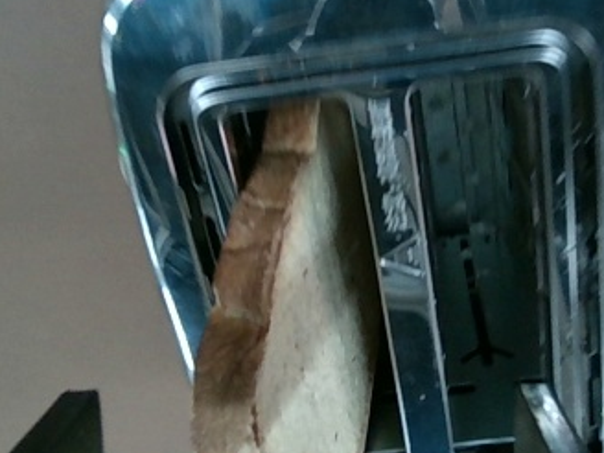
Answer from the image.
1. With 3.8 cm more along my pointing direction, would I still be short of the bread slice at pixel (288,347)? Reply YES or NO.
NO.
